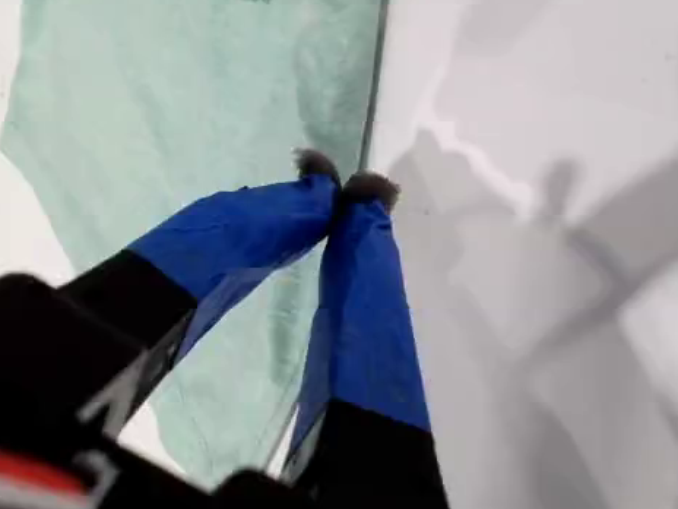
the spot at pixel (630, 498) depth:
17 centimetres
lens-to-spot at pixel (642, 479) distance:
17 centimetres
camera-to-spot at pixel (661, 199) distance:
16 centimetres
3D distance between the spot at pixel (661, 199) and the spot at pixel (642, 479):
6 centimetres
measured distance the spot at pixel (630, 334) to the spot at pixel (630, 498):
4 centimetres
